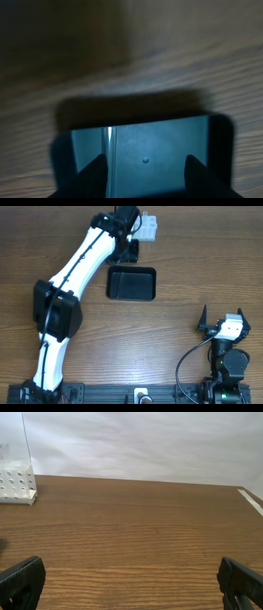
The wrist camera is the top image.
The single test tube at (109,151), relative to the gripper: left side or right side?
Left.
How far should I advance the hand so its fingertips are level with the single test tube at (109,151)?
~8.6 cm.
